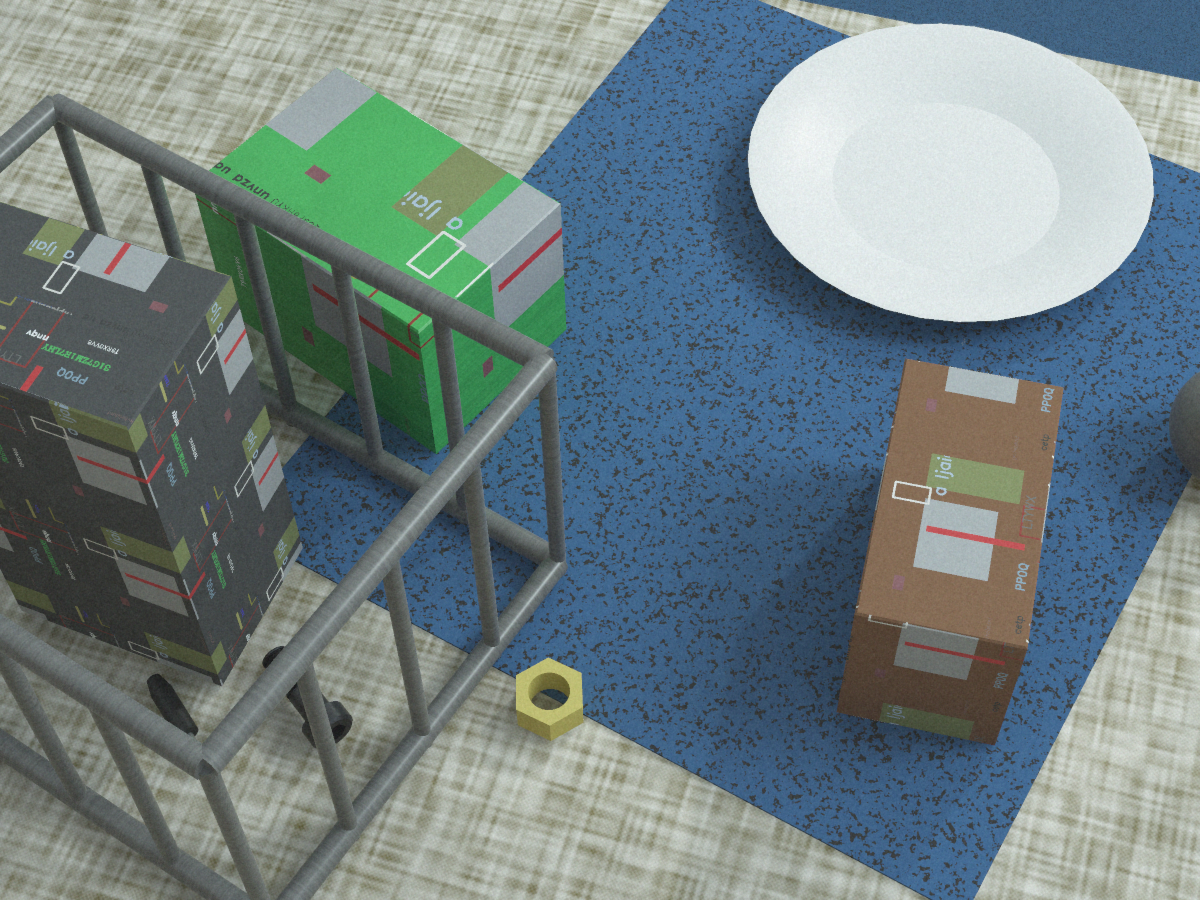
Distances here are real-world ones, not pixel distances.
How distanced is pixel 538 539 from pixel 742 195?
21.8 centimetres

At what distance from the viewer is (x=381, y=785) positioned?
74.0cm

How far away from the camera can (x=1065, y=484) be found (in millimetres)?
827

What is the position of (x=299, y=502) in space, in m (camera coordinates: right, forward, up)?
(-0.127, 0.828, -0.022)

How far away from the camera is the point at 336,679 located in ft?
2.562

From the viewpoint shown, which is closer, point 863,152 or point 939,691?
point 939,691

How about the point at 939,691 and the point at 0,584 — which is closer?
the point at 939,691

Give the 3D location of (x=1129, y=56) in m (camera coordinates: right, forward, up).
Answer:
(0.621, 2.299, 0.462)

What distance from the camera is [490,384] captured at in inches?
33.30

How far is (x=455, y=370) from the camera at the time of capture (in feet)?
2.413

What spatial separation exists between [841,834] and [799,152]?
34.0cm

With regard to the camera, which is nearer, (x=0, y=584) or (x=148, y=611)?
(x=148, y=611)

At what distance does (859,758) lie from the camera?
757 millimetres

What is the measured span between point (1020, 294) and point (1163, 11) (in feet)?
5.304

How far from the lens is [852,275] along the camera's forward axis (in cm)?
87.5

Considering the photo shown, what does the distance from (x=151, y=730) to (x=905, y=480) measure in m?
0.295

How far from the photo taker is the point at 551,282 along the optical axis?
2.759ft
